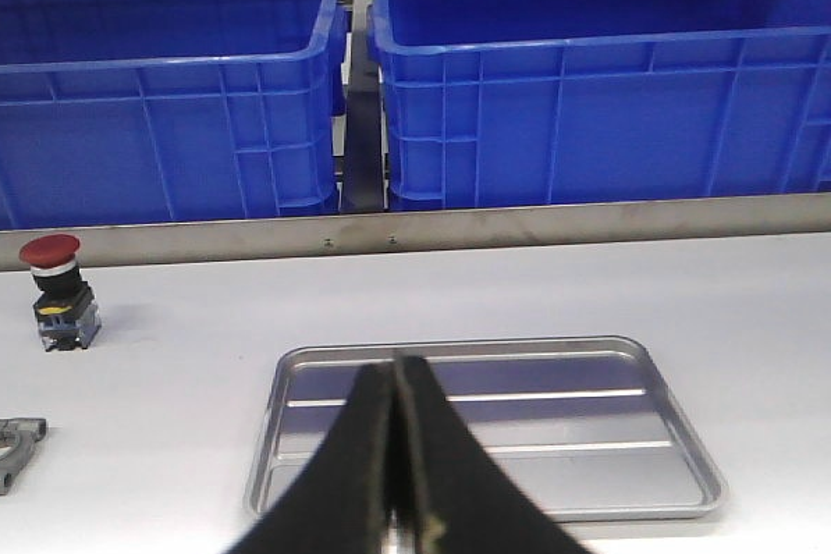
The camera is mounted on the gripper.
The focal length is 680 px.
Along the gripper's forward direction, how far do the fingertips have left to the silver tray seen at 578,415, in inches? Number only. 9.3
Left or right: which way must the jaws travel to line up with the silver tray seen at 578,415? right
